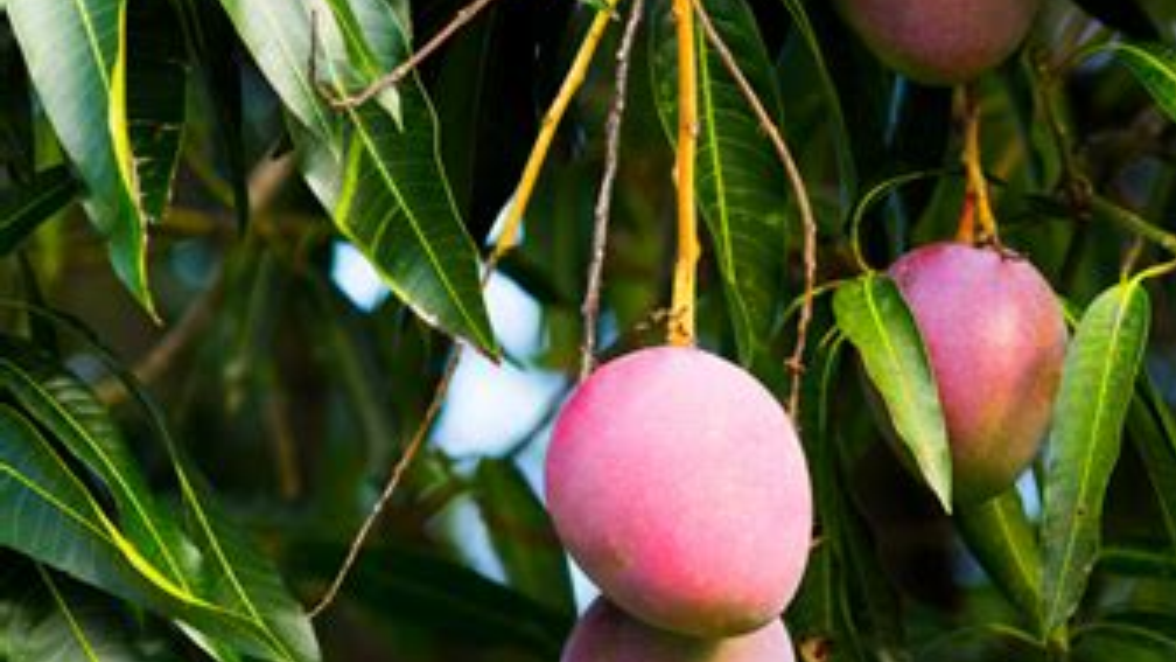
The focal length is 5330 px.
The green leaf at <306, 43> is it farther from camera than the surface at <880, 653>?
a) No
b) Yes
a)
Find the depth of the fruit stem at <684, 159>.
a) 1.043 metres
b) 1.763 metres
b)
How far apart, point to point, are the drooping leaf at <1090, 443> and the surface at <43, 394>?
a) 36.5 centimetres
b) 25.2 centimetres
a)
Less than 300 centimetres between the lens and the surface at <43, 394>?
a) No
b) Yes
b)
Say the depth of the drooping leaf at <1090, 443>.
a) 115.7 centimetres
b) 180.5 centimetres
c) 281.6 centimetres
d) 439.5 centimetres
b)
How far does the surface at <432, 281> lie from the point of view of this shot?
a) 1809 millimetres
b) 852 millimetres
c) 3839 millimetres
a)
